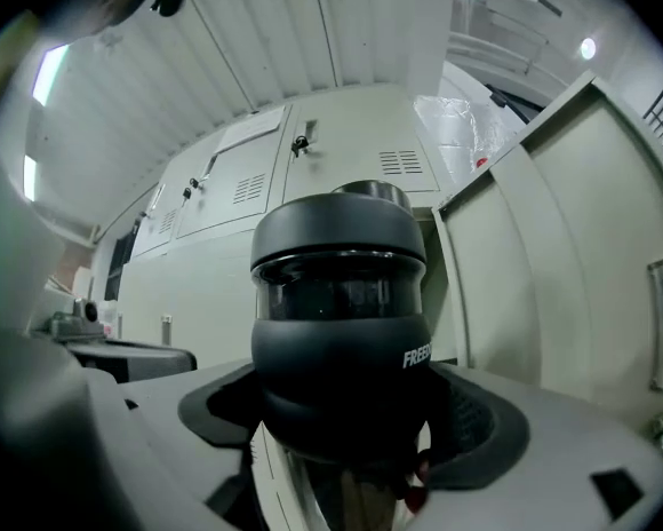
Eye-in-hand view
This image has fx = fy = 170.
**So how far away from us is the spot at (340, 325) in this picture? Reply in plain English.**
The spot at (340, 325) appears at a camera distance of 69 mm.

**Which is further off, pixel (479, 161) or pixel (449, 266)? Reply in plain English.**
Of pixel (479, 161) and pixel (449, 266), the one sitting further away is pixel (479, 161).

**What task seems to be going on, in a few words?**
Handling a black cylindrical device

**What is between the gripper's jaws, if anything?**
A black, rounded cylindrical object with a glossy dark band and white lettering on its side is between the jaws.

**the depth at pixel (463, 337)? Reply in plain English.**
The photo places pixel (463, 337) at a depth of 173 mm.

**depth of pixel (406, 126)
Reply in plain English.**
The scene depth at pixel (406, 126) is 301 mm.

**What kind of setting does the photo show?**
It shows an indoor space with pale metal cabinets that have vents and keys in their locks, under a white ribbed ceiling.

